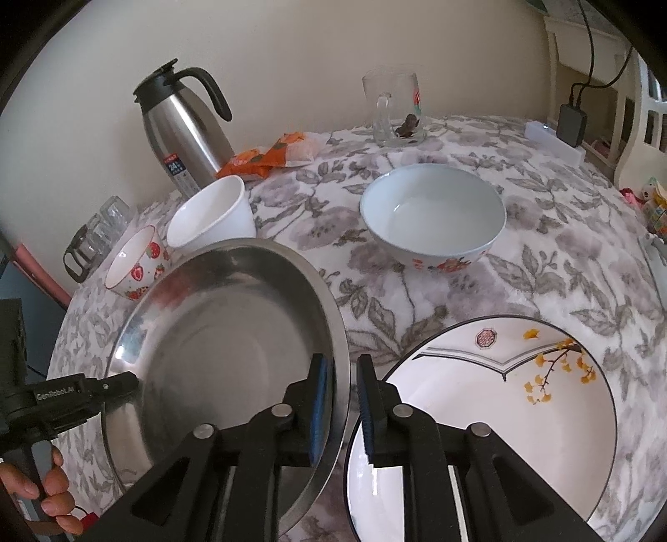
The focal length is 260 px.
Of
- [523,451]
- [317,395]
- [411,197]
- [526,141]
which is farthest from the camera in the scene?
[526,141]

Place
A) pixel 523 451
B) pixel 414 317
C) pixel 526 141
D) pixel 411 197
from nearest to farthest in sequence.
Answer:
1. pixel 523 451
2. pixel 414 317
3. pixel 411 197
4. pixel 526 141

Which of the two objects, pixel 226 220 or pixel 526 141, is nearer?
pixel 226 220

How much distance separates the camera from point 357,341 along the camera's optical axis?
0.614ft

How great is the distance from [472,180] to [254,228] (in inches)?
9.35

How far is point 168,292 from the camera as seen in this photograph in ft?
0.677

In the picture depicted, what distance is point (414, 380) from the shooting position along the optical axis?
0.480 feet

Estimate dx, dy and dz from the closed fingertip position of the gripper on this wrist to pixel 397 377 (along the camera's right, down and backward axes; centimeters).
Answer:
(3.4, 1.3, -1.4)

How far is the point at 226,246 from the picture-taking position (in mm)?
196

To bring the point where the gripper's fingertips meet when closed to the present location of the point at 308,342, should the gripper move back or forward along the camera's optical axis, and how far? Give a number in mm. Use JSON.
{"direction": "forward", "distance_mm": 34}

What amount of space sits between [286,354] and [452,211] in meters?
0.181

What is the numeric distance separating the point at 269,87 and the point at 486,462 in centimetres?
57.6

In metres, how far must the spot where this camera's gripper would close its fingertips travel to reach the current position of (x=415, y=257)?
0.082

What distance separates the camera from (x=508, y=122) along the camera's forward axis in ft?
1.090

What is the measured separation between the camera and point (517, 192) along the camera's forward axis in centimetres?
22.8

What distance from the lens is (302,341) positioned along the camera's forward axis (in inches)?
6.50

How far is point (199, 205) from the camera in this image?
0.955 ft

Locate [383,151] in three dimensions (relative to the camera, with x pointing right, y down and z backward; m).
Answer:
(0.066, -0.209, -0.330)

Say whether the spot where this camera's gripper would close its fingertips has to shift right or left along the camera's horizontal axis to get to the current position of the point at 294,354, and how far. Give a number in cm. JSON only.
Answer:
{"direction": "left", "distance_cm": 2.9}

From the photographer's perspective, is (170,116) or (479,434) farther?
(170,116)

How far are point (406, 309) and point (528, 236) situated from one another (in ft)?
0.490

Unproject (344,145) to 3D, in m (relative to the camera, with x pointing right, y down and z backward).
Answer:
(0.012, -0.244, -0.373)

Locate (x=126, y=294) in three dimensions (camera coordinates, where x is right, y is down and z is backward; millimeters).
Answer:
(-287, 1, -260)

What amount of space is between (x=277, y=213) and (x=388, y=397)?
0.909 ft

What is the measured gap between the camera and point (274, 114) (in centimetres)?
41.6

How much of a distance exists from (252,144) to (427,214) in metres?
0.446
